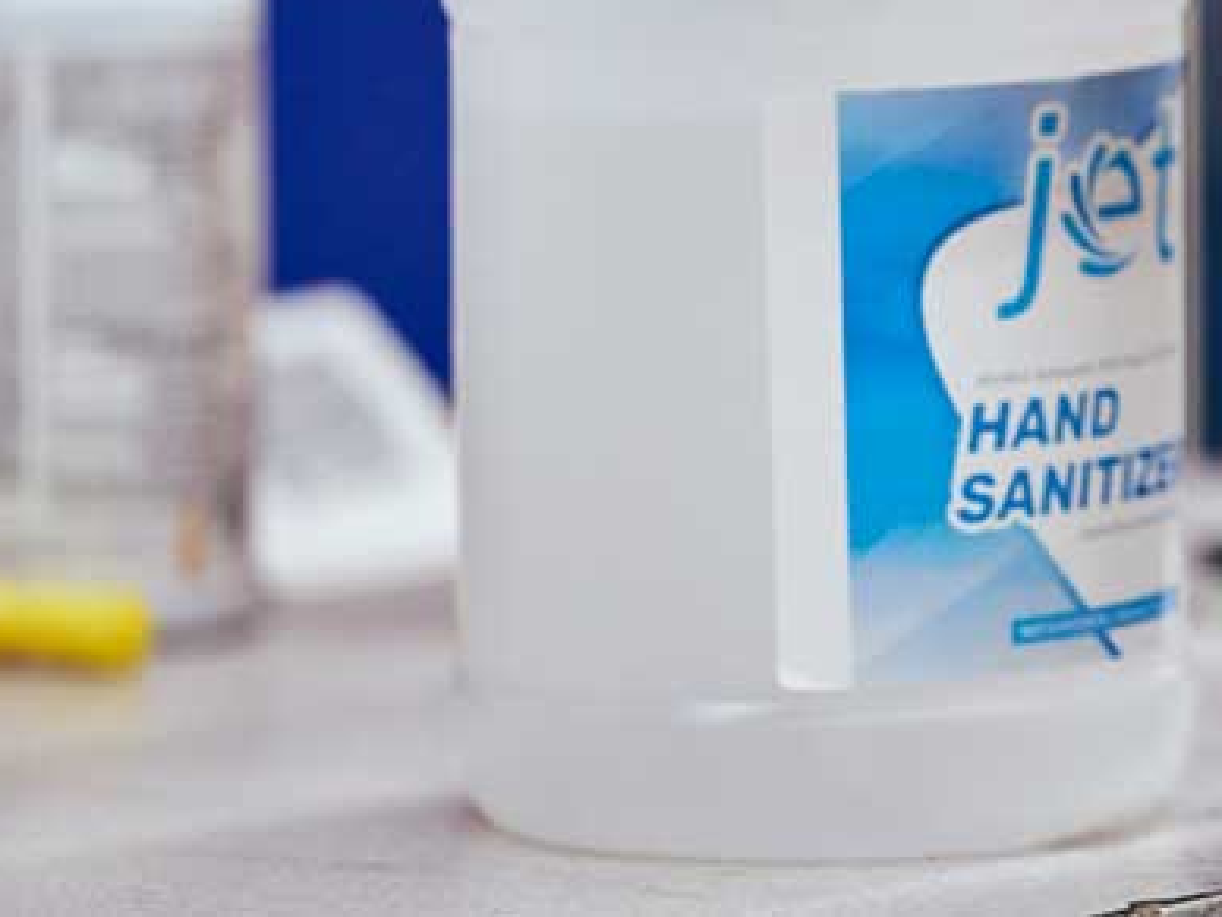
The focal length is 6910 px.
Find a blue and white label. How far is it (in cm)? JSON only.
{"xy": [1012, 373], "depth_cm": 139.2}
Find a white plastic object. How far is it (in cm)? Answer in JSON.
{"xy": [807, 215], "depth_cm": 137.4}
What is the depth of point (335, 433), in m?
1.808
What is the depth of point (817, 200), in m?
1.374
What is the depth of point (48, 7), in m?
1.618
